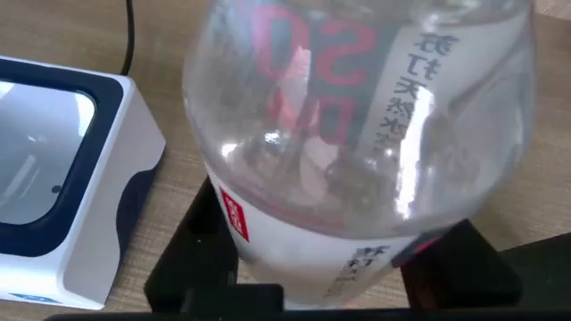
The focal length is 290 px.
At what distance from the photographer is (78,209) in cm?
12.3

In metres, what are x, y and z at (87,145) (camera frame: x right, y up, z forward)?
(-0.091, 0.004, 0.135)

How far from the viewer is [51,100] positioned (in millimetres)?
150

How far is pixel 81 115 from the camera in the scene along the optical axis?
0.492 ft

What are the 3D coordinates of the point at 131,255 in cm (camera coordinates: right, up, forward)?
(-9.0, -6.1, 17.2)

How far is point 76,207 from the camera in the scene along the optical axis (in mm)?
123

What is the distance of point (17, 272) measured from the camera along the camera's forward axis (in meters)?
0.112

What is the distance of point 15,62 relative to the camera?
5.86 inches

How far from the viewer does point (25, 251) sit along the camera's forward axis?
0.114 metres

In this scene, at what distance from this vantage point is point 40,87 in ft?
0.487

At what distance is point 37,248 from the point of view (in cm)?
11.5
